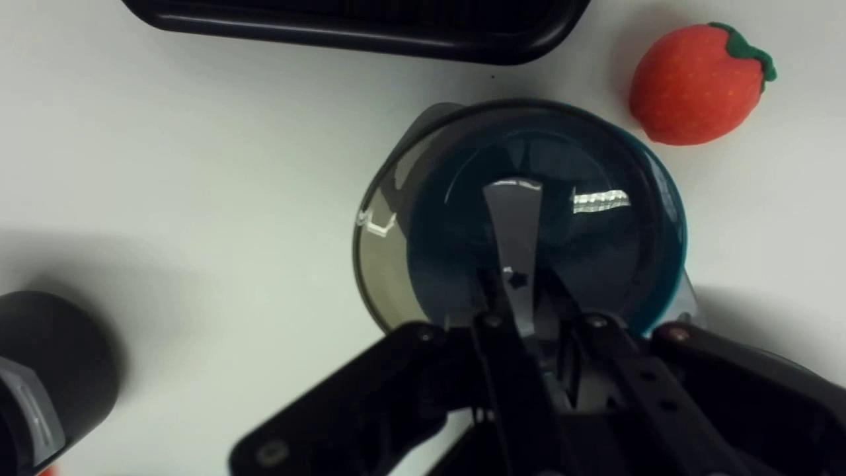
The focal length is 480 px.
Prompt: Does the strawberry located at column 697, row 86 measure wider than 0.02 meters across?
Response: yes

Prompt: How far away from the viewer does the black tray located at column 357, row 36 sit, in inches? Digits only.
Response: 9.7

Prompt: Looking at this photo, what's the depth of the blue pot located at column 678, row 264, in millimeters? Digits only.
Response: 180

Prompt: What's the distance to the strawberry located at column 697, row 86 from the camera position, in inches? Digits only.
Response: 8.1

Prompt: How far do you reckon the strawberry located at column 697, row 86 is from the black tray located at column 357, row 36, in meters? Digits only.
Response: 0.161

